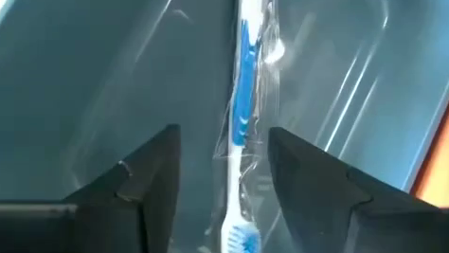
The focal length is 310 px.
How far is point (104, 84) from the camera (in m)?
0.152
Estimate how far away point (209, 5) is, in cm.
16.4
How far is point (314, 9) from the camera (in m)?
0.166
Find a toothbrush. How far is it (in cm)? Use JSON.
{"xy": [241, 240], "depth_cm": 14.1}
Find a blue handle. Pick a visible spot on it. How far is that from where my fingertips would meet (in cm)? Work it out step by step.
Where the fingertips would meet: pixel (226, 145), depth ~ 11.0 cm
Blue handle: pixel (247, 62), depth ~ 14.7 cm
Ahead = object depth - fingertip depth = 14.7 - 11.0 = 3.7 cm
Right of the fingertips ~ 1.4 cm
Down from the fingertips ~ -3.3 cm
Total distance = sqrt(ahead**2 + right**2 + down**2) = sqrt(3.7**2 + 1.4**2 + (-3.3)**2) = 5.2 cm
